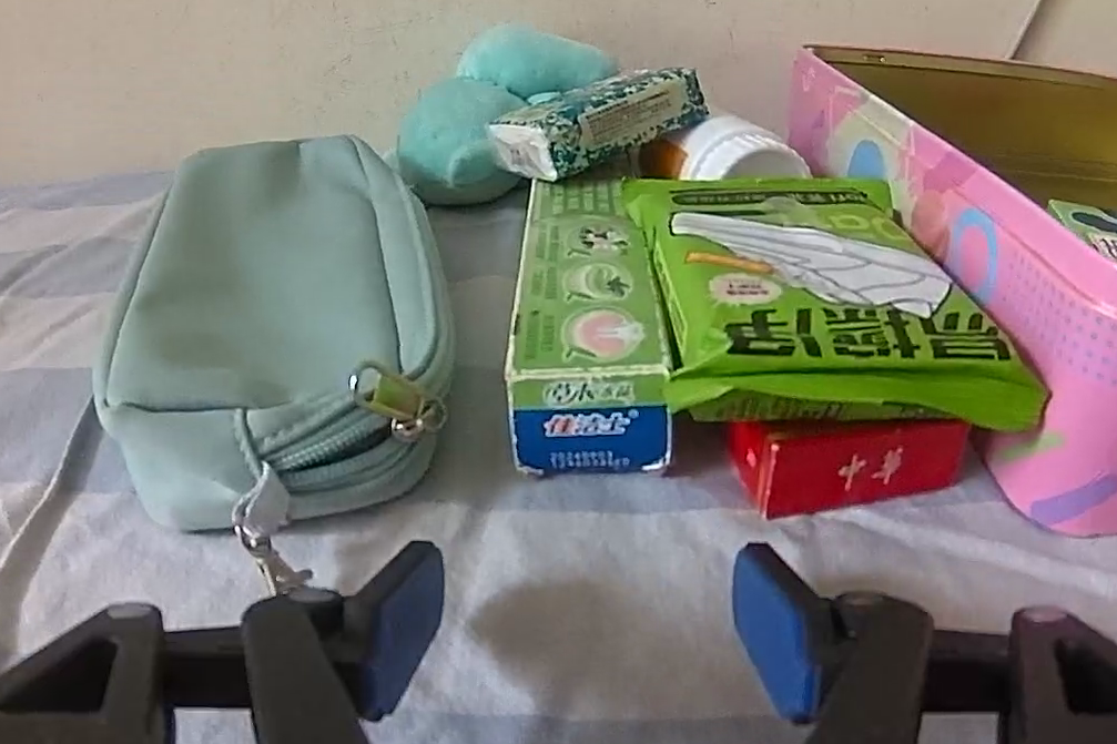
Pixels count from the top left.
**Question:** With view-space z negative in front of the camera, would the green wipes packet at (815, 297) or the white-capped bottle at (734, 148) have a z of greater magnitude? Answer the green wipes packet at (815, 297) or the white-capped bottle at (734, 148). Answer in JSON.
**Answer:** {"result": "the white-capped bottle"}

**Question:** Dragging both straight at the camera, does the patterned tissue pack reach it after the green wipes packet at (815, 297)? Answer in JSON.
**Answer:** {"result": "yes"}

**Question:** If the mint zip pouch should be pushed away from the patterned tissue pack, do the fingers go on its left or right side in the camera image? Answer in JSON.
**Answer:** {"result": "right"}

**Question:** If a detector's box for the green wipes packet at (815, 297) landed squarely on the mint zip pouch, is the box displaced to the right or left of where it belongs? Answer in JSON.
**Answer:** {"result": "left"}

**Question:** From the middle of the image, which direction, right or left, should a sideways sweep go so that it meets the green wipes packet at (815, 297) on its way to the border? Answer in JSON.
**Answer:** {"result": "right"}

